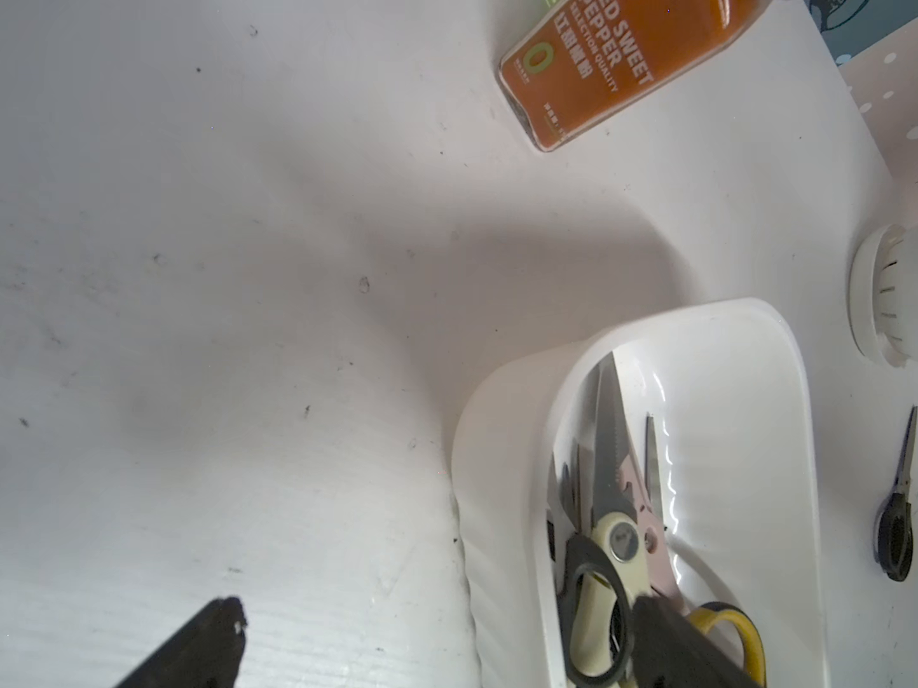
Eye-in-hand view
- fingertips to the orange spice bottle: 6.9 inches.
